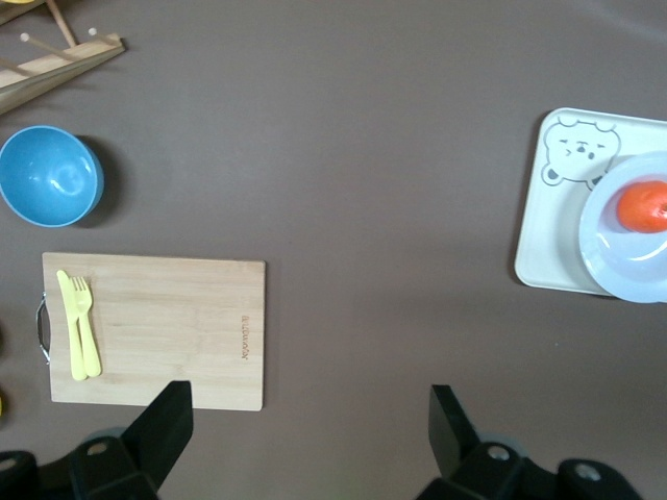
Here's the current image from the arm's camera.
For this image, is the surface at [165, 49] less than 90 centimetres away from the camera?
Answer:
Yes.
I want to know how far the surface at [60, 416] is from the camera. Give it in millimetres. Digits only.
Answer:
646
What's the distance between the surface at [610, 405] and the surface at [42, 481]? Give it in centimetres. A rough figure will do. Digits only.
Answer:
79
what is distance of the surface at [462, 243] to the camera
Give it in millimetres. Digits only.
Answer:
617
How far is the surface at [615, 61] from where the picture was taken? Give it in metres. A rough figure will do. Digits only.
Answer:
0.58
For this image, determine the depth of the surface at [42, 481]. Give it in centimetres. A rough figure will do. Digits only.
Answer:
10
